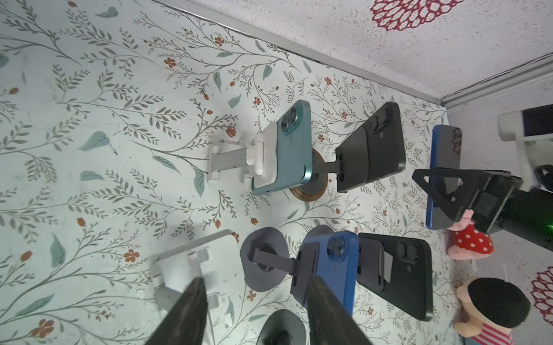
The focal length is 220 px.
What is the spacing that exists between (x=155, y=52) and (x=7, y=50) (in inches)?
5.96

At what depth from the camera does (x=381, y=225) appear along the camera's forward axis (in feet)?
1.57

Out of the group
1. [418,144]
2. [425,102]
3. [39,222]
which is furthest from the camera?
[425,102]

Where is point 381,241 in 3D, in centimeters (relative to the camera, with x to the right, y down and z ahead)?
(13.2, 8.2, 29.1)

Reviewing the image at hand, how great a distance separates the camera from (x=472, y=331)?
53.2cm

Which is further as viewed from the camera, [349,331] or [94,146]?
[94,146]

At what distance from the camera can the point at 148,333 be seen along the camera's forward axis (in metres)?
0.24

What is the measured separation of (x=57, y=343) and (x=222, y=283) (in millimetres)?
169

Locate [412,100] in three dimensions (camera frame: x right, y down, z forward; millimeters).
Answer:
(378, -191, 632)

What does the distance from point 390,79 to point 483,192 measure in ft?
1.66

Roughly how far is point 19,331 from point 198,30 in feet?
1.31

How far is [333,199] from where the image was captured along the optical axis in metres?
0.42

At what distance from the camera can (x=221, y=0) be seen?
358 millimetres

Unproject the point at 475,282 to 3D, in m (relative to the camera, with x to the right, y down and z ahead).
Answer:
(0.457, 0.236, 0.546)

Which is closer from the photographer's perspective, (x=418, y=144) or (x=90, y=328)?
(x=90, y=328)

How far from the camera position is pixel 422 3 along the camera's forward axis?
1.348 feet

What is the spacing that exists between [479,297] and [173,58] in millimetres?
773

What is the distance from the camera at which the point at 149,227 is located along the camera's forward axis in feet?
0.84

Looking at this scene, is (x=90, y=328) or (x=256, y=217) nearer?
(x=90, y=328)

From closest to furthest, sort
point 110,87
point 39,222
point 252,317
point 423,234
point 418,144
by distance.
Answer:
point 39,222 → point 110,87 → point 252,317 → point 423,234 → point 418,144

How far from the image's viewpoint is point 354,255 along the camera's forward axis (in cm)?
17.0

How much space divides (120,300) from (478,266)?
2.815 ft

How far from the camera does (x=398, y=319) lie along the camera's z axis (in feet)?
1.51
